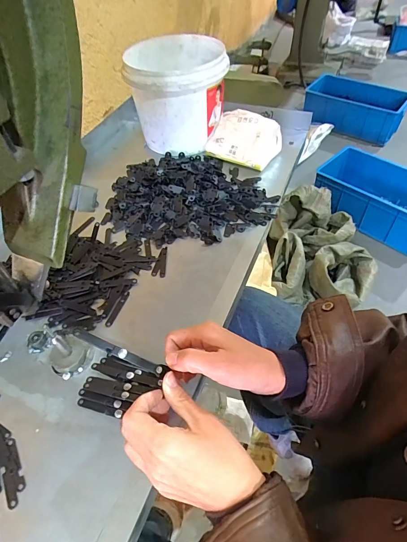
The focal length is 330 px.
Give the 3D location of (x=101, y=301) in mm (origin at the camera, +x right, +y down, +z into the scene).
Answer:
(-134, 41, 436)

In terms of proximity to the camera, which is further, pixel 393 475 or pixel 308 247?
pixel 308 247

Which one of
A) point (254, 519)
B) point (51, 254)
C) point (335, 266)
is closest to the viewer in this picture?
point (254, 519)

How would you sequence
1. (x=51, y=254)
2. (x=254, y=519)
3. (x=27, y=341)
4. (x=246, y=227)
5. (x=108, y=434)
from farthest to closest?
(x=246, y=227) > (x=27, y=341) > (x=108, y=434) > (x=51, y=254) > (x=254, y=519)

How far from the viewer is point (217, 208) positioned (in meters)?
0.534

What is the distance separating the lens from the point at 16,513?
0.981 feet

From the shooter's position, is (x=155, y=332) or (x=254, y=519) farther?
(x=155, y=332)

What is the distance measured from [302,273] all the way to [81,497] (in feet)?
3.715

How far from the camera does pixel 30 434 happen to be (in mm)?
339

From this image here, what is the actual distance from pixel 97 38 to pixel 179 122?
53.16 inches

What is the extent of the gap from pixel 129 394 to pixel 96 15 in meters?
1.807

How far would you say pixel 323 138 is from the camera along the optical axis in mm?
2042

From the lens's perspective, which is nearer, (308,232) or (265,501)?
(265,501)

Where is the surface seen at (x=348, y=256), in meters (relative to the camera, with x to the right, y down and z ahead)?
(0.597, -0.058, 1.363)

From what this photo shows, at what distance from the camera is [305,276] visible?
1.320 m

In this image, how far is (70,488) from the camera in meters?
0.307

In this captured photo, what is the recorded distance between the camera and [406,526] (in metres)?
0.196

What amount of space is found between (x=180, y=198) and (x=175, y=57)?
1.053ft

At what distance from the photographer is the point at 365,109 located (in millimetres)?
2083

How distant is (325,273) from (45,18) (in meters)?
1.150

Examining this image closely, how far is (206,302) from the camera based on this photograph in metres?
0.431

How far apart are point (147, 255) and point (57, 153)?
0.251 m

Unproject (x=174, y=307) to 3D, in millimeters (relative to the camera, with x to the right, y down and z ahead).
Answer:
(-38, 48, 432)
